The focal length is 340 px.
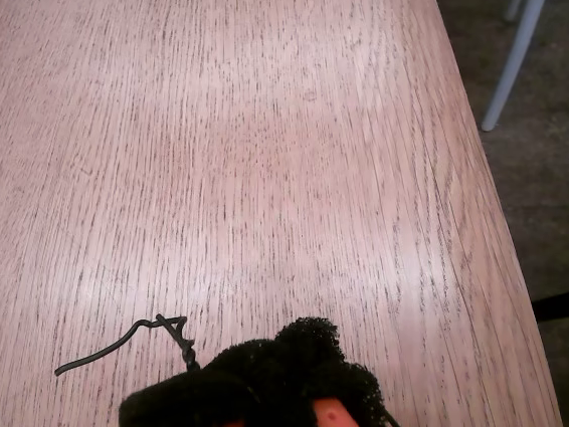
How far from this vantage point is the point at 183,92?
0.459 ft

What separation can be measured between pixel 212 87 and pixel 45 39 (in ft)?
0.277

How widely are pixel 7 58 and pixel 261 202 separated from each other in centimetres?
13.6

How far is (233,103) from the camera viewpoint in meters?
0.138

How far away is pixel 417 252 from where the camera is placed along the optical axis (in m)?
0.119

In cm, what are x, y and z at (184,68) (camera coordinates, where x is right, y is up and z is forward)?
(-4.3, 6.2, 14.4)

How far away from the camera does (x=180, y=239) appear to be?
0.393ft

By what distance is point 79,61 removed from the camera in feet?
0.475

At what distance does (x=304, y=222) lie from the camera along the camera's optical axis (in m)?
0.123

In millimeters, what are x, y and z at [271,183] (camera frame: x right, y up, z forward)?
(-5, 11, 127)

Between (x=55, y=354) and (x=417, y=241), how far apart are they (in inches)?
4.98

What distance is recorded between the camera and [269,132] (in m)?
0.135

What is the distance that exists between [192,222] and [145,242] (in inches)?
0.72

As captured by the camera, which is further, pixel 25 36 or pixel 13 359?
pixel 25 36

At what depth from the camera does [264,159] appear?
0.429 ft

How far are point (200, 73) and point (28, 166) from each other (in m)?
0.079

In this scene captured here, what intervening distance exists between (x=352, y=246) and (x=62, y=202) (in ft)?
0.356

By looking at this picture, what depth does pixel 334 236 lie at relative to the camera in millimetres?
121

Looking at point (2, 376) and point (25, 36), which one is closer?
point (2, 376)

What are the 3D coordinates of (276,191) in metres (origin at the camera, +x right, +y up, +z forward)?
(-0.003, 0.008, 0.127)
